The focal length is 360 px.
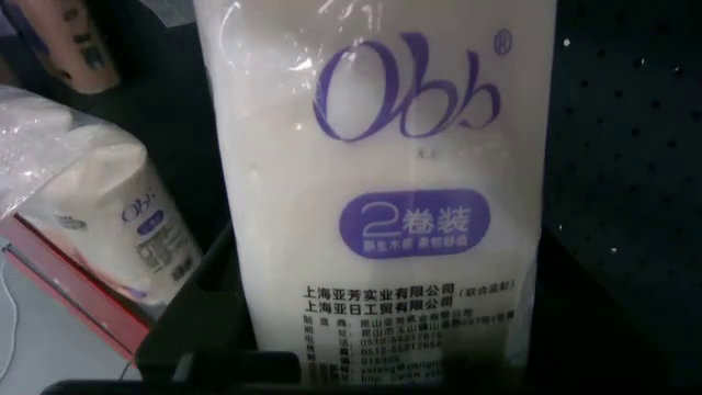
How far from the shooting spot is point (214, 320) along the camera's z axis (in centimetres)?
7.7

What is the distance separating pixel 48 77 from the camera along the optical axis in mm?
572

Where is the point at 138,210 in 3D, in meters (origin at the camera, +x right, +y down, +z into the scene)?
(-0.158, 0.010, 0.268)

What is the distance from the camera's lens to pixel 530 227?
0.07m

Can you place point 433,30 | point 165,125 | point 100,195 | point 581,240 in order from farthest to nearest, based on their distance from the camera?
point 165,125 → point 581,240 → point 100,195 → point 433,30

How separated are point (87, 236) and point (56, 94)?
0.47 meters

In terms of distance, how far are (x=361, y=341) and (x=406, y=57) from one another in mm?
57

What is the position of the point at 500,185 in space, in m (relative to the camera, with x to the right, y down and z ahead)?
(0.030, -0.002, 0.070)

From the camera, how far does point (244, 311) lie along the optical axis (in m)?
0.08

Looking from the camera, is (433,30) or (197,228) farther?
(197,228)

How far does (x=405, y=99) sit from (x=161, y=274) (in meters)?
0.32

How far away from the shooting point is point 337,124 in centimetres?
6.4

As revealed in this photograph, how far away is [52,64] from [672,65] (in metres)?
0.76

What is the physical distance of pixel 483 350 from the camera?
79 mm

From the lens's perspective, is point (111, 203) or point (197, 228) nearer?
point (111, 203)

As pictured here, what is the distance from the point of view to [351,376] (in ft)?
0.25

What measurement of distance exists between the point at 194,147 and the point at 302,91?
1.572ft

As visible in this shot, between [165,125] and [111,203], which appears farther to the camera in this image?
[165,125]

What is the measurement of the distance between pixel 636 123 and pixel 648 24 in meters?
0.08

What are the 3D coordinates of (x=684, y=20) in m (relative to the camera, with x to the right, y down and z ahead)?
(0.232, -0.122, 0.248)

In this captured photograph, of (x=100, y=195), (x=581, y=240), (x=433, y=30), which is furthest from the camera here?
(x=581, y=240)

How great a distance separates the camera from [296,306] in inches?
2.98

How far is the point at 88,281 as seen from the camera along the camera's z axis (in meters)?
0.35
